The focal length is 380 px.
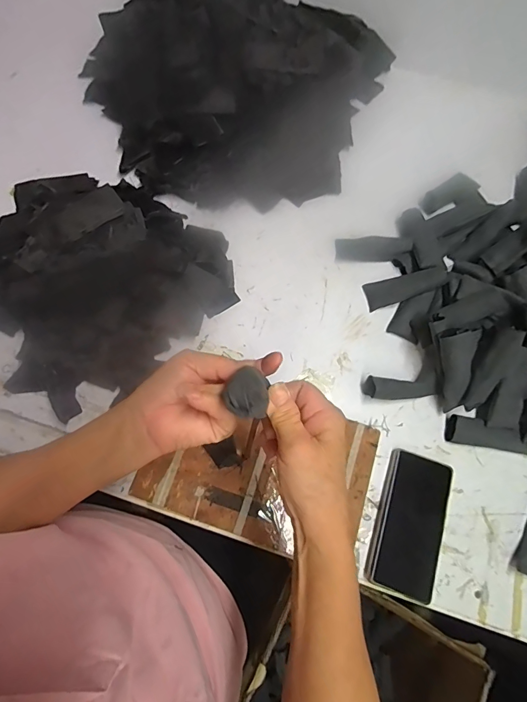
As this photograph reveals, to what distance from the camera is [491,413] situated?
19.62 inches

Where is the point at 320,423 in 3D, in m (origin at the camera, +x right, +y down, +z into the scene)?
(0.040, 0.053, 0.273)

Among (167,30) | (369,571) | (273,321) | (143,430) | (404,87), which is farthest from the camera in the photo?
(404,87)

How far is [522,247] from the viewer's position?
0.533 m

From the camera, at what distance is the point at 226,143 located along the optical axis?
59.7 cm

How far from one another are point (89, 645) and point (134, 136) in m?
0.647

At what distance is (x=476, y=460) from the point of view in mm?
504

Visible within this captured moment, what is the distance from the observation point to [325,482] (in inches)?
10.08

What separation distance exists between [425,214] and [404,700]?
2.987 ft

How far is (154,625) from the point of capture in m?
0.277

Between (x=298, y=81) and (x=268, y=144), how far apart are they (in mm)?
126

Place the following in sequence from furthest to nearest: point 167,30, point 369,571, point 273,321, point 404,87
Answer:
point 404,87
point 167,30
point 273,321
point 369,571

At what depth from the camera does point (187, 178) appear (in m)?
0.597

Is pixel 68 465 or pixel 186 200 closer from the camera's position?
pixel 68 465

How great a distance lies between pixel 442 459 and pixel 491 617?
6.94 inches

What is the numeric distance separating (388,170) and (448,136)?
12.8cm

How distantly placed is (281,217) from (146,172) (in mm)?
222

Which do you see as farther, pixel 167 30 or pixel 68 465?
pixel 167 30

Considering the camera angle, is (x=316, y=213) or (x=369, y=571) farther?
(x=316, y=213)

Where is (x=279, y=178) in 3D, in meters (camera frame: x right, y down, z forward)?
(0.023, -0.271, 0.625)

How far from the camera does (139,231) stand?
508 millimetres

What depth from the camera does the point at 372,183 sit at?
65.2 centimetres

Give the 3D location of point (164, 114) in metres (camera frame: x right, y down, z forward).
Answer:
(-0.151, -0.350, 0.580)
